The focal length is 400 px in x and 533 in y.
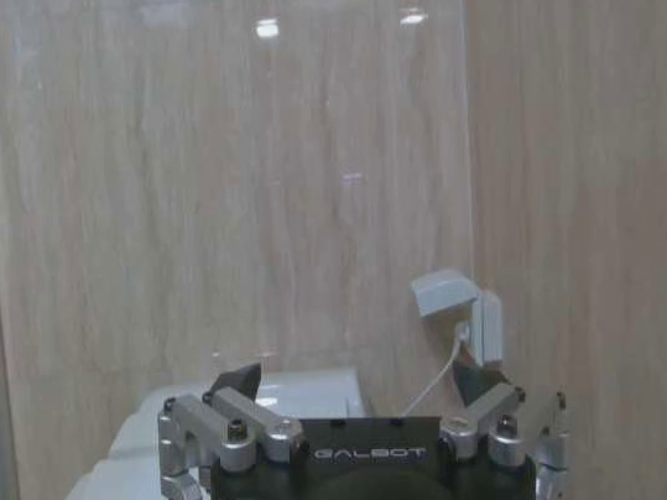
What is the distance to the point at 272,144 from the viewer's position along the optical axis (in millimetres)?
882

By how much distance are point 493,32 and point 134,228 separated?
828mm

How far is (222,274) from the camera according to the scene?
883 millimetres

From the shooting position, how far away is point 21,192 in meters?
0.893

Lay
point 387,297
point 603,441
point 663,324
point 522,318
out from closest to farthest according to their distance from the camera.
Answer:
point 663,324
point 603,441
point 522,318
point 387,297

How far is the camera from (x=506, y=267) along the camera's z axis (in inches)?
30.90

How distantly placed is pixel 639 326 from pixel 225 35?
0.842 m

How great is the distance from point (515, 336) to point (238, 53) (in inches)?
28.53

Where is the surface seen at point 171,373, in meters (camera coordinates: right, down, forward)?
(-0.359, 0.203, 0.883)

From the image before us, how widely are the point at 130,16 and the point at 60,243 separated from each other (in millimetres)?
406

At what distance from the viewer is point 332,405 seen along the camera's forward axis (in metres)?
0.664

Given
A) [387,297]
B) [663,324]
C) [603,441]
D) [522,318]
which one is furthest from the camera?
[387,297]

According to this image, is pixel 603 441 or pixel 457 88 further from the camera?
pixel 457 88

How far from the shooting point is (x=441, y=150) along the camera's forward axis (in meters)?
0.874

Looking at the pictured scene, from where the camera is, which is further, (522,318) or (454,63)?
(454,63)

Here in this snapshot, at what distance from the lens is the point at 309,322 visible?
2.880 ft

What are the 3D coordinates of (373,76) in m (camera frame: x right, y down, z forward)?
(0.085, -0.287, 0.880)

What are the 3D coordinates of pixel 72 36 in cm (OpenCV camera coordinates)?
(-57.3, -35.1, 88.0)

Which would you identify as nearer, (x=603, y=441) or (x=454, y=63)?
(x=603, y=441)

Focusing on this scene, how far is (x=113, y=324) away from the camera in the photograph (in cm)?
88.6

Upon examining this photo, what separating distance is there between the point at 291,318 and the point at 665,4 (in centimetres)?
71.2

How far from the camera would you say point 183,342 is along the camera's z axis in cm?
88.4

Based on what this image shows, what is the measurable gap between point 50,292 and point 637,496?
1.089 meters
